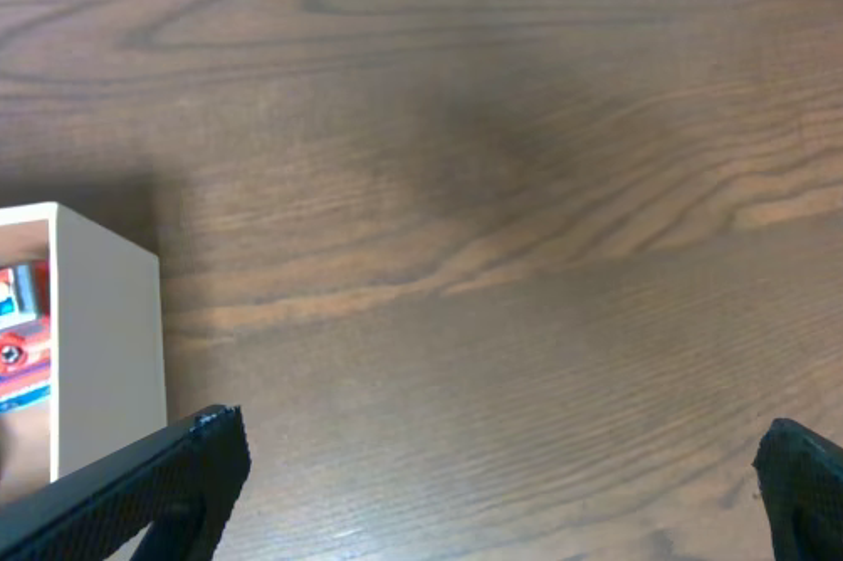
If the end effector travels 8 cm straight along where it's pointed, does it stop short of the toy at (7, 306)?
Yes
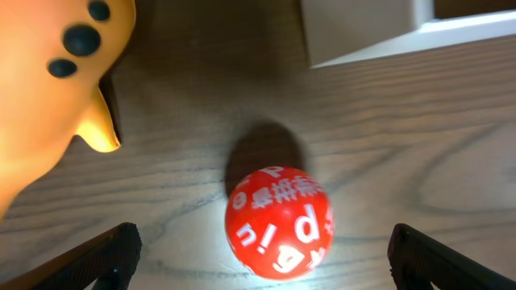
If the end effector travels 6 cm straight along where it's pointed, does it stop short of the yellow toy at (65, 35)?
No
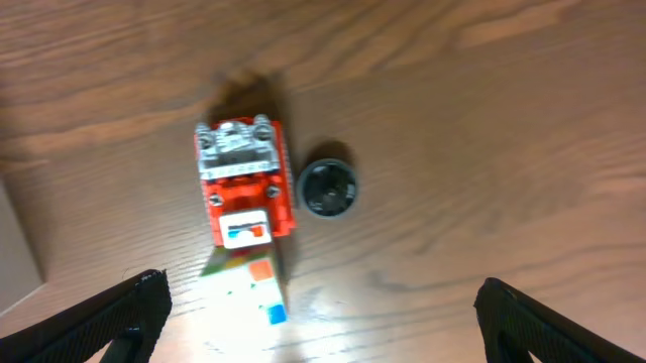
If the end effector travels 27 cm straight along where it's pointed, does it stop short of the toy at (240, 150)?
No
